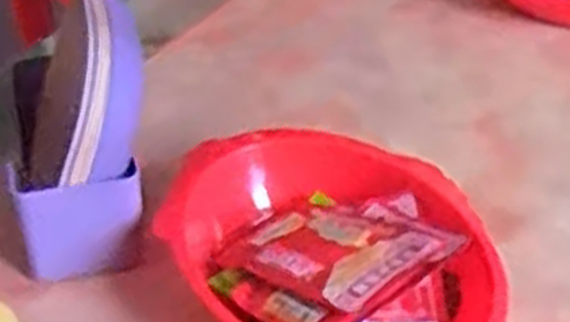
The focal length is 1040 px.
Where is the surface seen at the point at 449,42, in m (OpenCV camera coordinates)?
(0.123, -0.089, 0.783)

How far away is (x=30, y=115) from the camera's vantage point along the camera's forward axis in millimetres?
637

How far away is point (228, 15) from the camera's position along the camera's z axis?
32.32 inches

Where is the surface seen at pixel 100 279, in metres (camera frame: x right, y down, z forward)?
(-0.099, 0.063, 0.564)

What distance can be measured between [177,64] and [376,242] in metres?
0.285

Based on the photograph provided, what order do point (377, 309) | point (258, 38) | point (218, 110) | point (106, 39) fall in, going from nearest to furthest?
point (377, 309) < point (106, 39) < point (218, 110) < point (258, 38)

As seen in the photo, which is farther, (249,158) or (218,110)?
(218,110)

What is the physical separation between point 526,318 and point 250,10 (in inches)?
15.15

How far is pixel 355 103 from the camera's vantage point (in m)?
0.719

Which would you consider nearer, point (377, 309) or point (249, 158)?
point (377, 309)

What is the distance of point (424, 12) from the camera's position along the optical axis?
820 mm

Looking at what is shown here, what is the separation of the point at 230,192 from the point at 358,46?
24.7 centimetres

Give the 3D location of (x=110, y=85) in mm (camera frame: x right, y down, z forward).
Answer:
(-89, -38, 524)

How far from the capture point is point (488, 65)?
748 millimetres

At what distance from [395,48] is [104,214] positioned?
308 millimetres

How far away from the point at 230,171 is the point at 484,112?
21.1 centimetres

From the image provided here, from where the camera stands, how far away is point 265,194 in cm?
57.2

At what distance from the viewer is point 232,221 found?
561 millimetres

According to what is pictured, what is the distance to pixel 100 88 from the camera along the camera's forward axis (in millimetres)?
519

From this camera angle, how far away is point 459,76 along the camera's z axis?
2.425ft

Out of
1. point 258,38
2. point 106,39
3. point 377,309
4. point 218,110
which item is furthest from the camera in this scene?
point 258,38

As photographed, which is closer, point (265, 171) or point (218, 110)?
point (265, 171)

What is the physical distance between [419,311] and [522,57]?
31.6 cm
